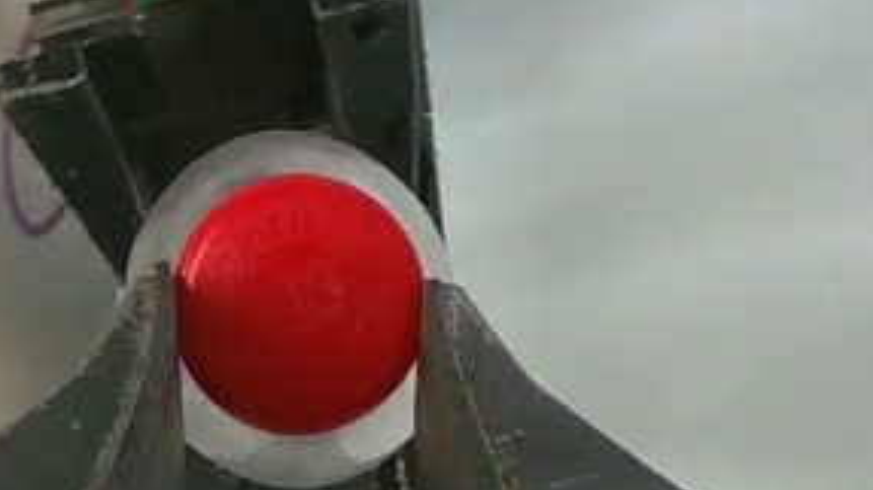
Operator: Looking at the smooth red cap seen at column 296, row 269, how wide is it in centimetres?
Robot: The smooth red cap seen at column 296, row 269: about 2.7 cm.
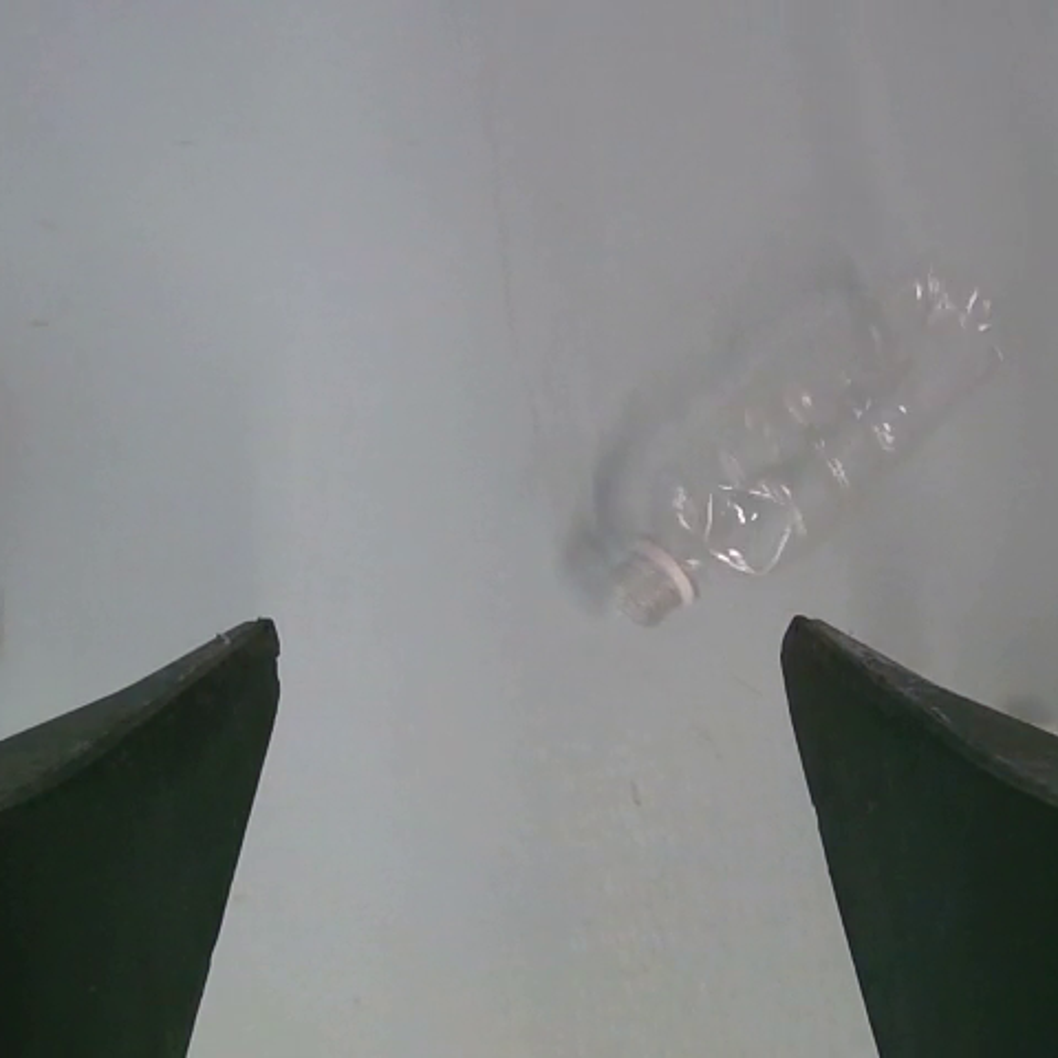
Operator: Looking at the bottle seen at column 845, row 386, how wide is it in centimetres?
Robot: The bottle seen at column 845, row 386: about 8.2 cm.
